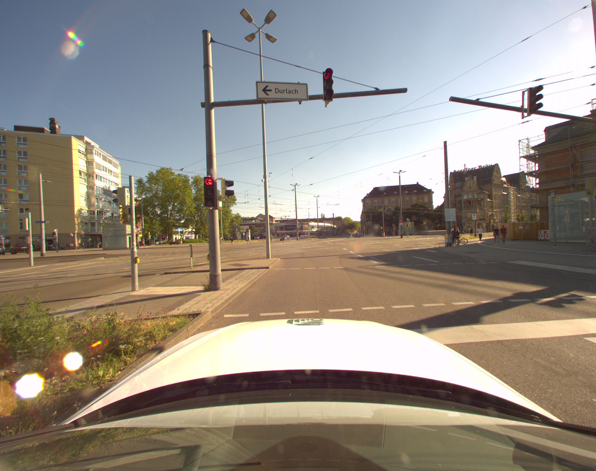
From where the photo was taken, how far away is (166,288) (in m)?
7.01

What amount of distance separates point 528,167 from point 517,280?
1144 inches

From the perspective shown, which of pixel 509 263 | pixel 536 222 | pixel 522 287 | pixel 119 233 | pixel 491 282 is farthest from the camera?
pixel 119 233

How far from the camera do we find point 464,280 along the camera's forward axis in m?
7.12

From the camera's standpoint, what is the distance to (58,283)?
27.6 feet

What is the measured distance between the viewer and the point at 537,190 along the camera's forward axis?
27.6 metres

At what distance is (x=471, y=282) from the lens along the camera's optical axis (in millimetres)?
6936

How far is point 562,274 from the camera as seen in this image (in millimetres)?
8041

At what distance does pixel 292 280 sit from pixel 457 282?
5212mm

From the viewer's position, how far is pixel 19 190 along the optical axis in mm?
42833

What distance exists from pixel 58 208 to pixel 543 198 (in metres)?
79.2

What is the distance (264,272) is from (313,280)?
260 centimetres

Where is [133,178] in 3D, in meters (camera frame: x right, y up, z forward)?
(-5.28, 1.73, 6.96)

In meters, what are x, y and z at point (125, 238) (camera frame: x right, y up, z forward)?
(-30.27, -0.77, 38.28)

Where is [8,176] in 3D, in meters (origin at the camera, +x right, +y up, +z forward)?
(-55.69, 10.88, 42.31)

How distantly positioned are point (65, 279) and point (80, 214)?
175 ft

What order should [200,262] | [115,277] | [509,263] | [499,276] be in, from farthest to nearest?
[200,262] > [509,263] > [115,277] > [499,276]

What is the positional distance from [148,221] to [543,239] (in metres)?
68.4

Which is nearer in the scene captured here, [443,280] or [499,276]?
[443,280]

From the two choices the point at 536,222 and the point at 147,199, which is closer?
the point at 536,222

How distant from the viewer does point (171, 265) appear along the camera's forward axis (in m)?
13.1

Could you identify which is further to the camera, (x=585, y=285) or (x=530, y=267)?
(x=530, y=267)

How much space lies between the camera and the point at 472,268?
32.4ft
